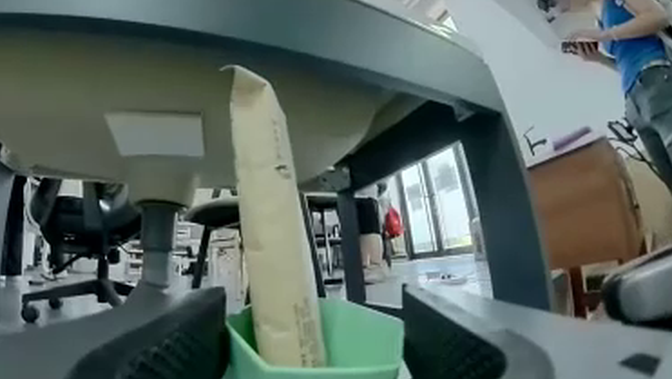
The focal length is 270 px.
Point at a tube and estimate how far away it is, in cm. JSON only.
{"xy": [279, 220], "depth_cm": 11.4}
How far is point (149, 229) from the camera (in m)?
0.251
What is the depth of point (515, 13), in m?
2.251
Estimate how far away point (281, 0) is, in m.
0.180
